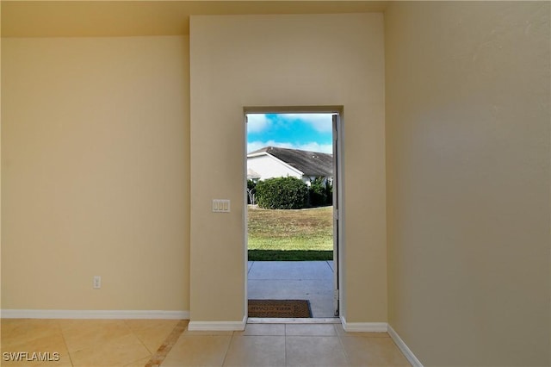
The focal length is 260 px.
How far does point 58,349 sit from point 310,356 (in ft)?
6.46

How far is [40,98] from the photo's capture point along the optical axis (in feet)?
8.58

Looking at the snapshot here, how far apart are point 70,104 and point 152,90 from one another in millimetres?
852

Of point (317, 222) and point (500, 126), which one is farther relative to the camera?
point (317, 222)

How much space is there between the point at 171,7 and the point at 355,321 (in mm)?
3104

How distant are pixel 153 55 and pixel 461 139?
2718 mm

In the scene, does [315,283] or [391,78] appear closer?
[391,78]

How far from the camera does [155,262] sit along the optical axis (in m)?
2.56

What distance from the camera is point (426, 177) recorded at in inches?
64.2

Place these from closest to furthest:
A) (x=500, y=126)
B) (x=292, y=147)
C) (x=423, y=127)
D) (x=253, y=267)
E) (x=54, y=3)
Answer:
(x=500, y=126) < (x=423, y=127) < (x=54, y=3) < (x=253, y=267) < (x=292, y=147)

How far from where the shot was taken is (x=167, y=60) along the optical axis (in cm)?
258

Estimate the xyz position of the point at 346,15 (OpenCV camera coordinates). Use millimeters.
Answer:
(632, -1498, 2305)

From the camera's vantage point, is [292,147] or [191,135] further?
[292,147]

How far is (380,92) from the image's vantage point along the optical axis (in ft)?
7.50

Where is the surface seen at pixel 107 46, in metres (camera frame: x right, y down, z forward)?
(-1.69, -1.38, 2.60)

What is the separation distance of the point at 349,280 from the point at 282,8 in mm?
2422

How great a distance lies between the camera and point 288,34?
2324mm

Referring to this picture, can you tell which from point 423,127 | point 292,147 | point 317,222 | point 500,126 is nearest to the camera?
point 500,126

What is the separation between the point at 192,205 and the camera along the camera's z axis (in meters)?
2.30

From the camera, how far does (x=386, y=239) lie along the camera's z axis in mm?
2240

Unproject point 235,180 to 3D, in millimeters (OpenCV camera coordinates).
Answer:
(-358, -27, 2316)

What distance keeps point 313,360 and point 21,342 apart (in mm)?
2388

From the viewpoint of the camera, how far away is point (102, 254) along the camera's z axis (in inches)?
101
